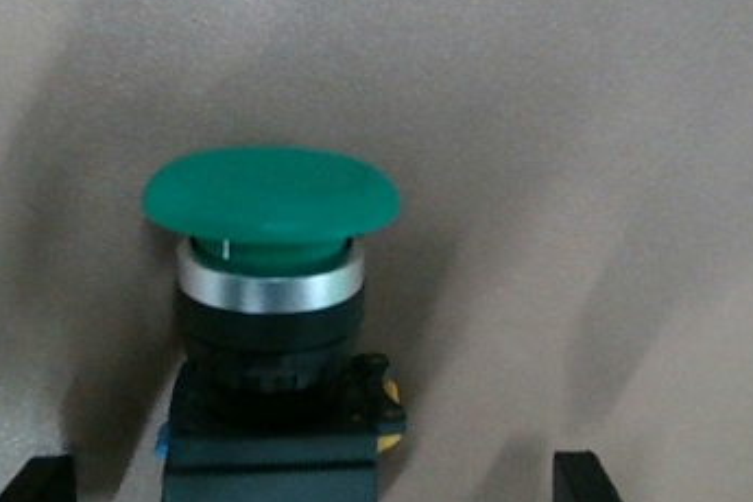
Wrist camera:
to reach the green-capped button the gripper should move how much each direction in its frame Left by 0.5 centimeters; up by 5.8 centimeters; back by 3.6 centimeters.
